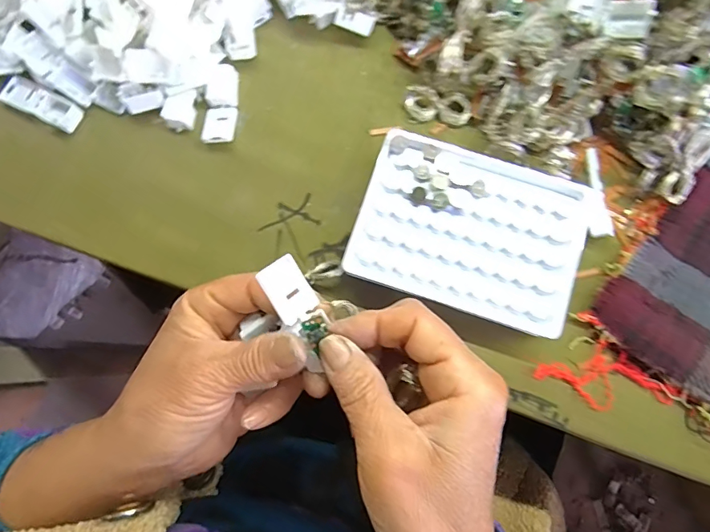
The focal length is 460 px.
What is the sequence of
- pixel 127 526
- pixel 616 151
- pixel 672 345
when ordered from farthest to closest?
pixel 616 151 > pixel 672 345 > pixel 127 526

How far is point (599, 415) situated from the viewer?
27.1 cm

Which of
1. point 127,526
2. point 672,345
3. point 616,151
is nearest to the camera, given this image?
point 127,526

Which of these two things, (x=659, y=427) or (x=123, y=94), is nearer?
(x=659, y=427)

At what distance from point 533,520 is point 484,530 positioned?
0.227 meters

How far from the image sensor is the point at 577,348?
27.8cm

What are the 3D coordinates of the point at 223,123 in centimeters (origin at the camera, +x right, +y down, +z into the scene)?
(-8.7, -9.5, 30.9)

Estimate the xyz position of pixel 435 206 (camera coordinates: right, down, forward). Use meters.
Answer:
(0.048, -0.036, 0.271)

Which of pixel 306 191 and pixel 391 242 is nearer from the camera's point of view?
pixel 391 242

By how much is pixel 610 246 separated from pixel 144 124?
32.2 centimetres

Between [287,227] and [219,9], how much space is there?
0.151 metres

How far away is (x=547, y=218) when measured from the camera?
273mm

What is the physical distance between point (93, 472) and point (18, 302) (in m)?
0.861

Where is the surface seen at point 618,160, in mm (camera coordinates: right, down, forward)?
(177, -71, 297)

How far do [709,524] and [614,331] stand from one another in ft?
3.008

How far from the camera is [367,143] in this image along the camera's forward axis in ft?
1.011

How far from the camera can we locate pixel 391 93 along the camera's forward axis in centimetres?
31.5

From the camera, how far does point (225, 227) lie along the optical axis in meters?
0.303

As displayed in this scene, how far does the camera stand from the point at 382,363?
0.218 m

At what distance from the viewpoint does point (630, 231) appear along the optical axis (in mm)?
291

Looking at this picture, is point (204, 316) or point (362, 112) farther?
point (362, 112)

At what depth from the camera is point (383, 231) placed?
0.900 feet

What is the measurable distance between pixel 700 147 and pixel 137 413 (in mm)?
344
